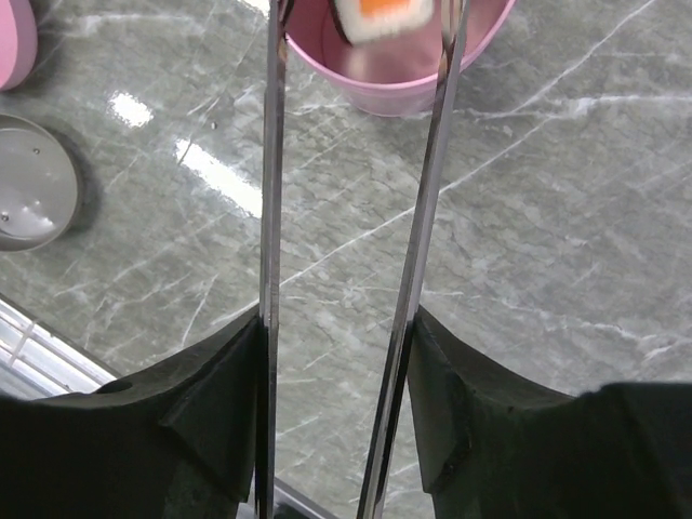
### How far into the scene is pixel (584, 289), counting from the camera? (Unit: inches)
~13.8 inches

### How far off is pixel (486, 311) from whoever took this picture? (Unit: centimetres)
~36.2 centimetres

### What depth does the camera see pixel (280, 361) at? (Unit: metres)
~0.393 metres

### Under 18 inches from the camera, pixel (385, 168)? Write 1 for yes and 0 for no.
1

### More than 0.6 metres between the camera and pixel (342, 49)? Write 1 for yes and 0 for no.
0

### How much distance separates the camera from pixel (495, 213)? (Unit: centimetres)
~34.0 centimetres

